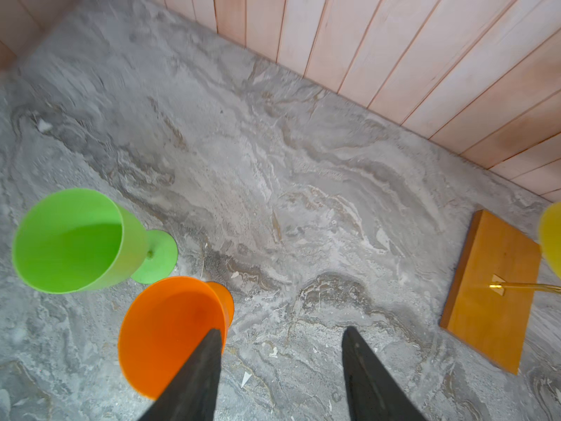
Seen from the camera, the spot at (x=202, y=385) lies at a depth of 66 millimetres.
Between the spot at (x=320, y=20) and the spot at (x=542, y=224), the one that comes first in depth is the spot at (x=542, y=224).
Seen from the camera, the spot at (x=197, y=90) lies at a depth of 431 millimetres.
